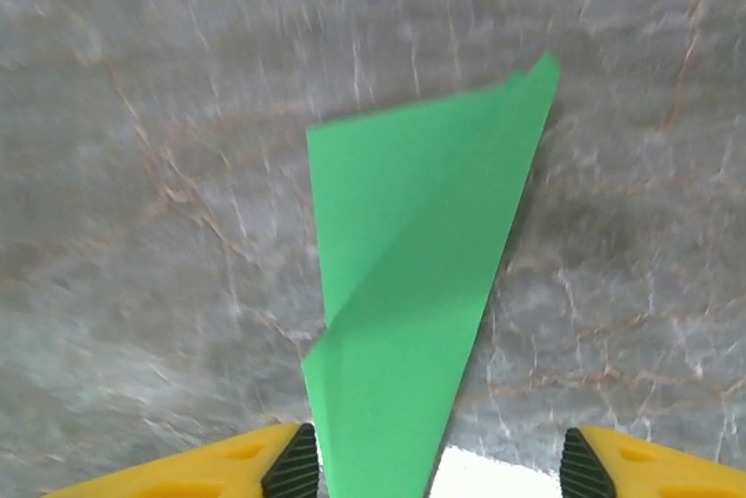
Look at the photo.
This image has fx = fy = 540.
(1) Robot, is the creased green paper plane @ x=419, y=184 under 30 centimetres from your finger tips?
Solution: Yep
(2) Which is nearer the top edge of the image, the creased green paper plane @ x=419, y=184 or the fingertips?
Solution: The creased green paper plane @ x=419, y=184
